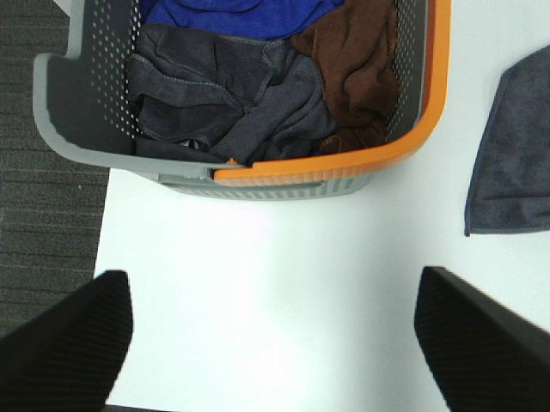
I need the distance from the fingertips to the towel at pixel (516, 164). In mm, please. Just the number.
400
